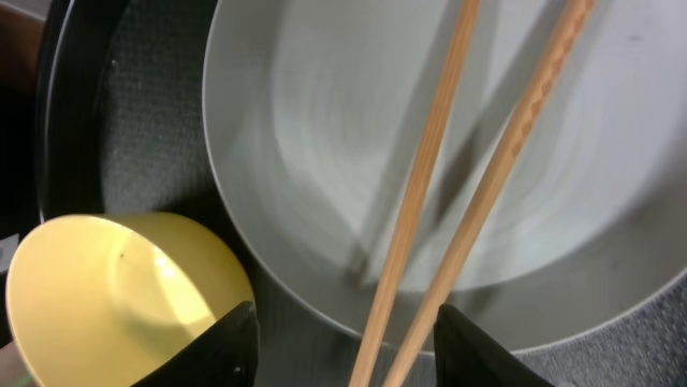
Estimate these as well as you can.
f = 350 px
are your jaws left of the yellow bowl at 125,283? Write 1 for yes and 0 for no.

0

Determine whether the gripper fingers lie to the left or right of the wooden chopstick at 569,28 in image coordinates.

Left

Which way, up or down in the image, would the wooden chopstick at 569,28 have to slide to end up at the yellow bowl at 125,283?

Down

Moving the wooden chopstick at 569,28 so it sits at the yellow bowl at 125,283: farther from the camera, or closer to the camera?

Farther

